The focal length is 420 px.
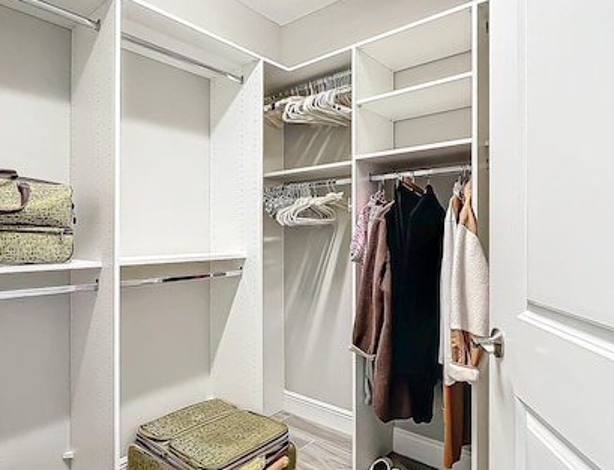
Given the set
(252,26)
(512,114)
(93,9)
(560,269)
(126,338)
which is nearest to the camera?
(560,269)

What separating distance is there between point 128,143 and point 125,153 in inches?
2.2

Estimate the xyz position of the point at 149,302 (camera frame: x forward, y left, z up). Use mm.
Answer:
(2187, 845, -360)

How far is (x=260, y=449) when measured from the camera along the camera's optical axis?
5.93 ft

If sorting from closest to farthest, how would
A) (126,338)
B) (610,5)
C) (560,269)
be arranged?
(610,5) < (560,269) < (126,338)

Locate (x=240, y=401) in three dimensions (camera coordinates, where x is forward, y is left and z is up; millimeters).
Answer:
(2287, 371, -925)

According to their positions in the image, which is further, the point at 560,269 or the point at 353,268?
the point at 353,268

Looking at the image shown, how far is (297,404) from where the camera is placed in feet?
9.04

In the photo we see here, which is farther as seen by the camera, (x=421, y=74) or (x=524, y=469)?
(x=421, y=74)

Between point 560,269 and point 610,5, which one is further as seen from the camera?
point 560,269

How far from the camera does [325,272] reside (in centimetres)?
265

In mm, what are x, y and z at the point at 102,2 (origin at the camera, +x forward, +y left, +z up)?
(1608, 798, 906)

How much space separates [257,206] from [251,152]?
0.99ft

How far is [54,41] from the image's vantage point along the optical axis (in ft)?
5.82

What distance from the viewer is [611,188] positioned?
0.64m

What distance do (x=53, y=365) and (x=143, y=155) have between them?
43.0 inches

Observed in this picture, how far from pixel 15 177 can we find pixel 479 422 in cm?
198

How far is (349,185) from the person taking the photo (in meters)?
2.54

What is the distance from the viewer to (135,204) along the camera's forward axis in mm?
2144

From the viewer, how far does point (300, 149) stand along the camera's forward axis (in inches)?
109

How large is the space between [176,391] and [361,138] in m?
1.70

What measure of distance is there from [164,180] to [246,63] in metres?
0.78

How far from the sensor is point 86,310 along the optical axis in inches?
66.7
